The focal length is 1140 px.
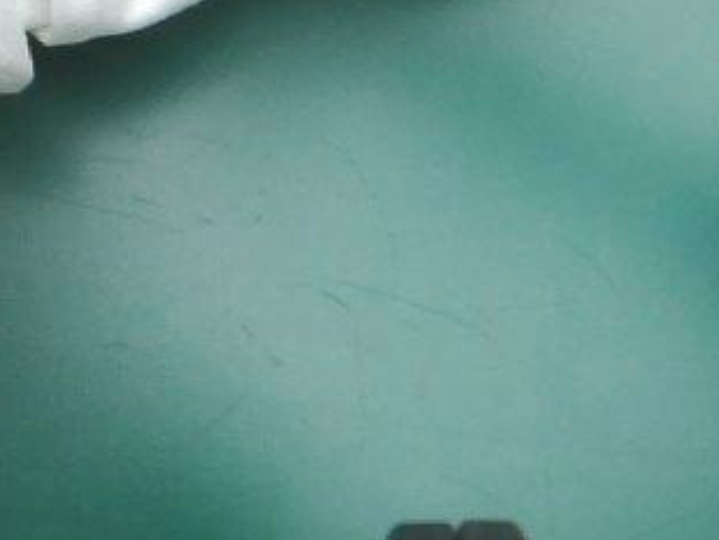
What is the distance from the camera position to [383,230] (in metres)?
0.345

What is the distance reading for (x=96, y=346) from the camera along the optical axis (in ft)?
1.075

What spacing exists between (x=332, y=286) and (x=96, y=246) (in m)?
0.068

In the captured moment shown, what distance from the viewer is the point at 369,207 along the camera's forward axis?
1.134 feet

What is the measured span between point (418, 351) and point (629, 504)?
0.080m

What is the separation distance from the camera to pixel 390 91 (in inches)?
13.90

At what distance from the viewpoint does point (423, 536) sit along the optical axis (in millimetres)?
111

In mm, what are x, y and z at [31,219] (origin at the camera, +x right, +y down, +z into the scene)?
(-91, -14, 331)

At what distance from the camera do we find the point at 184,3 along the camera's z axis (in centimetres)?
31.9

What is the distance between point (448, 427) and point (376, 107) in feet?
0.327

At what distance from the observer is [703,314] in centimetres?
35.6

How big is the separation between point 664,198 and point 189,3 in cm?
15.7

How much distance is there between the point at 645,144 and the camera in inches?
14.28

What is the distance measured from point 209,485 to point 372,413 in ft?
0.164

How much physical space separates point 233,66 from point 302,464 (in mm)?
120

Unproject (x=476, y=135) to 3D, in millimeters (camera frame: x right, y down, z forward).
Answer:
(36, -42, 355)

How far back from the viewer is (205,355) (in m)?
0.331

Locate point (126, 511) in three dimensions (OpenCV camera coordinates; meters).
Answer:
(-0.064, 0.067, 0.321)
